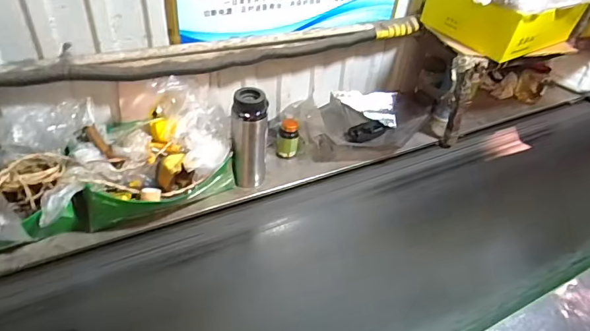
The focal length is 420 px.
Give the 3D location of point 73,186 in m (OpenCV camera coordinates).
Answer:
(-0.407, 0.038, 0.781)

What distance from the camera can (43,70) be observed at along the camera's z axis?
0.780 meters

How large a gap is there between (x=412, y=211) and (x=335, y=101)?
1.246 feet

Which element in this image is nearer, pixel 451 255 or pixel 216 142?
pixel 216 142

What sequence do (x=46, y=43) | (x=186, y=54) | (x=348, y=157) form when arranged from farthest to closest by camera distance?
(x=348, y=157) → (x=186, y=54) → (x=46, y=43)

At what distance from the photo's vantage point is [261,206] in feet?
3.316

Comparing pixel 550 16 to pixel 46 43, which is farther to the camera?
pixel 550 16

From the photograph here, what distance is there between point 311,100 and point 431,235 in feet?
1.510

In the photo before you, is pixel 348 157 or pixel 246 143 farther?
pixel 348 157

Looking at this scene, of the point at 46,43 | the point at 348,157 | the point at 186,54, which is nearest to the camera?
the point at 46,43

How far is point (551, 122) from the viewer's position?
1309 millimetres

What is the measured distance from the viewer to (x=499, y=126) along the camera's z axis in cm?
130.5

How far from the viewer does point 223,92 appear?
1.040 m

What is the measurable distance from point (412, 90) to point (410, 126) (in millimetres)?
146

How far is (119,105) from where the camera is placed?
3.036ft

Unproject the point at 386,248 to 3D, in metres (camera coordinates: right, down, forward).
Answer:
(0.222, 0.203, 1.032)

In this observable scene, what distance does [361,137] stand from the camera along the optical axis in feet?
3.804

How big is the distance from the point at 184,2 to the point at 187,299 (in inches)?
23.07

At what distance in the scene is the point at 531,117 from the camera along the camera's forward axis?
1.341 metres

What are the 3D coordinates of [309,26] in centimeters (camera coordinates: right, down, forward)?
(3.5, -32.9, 100.6)

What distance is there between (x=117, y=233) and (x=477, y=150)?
971 mm

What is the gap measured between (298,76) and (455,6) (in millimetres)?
411

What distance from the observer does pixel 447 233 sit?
3.446 feet
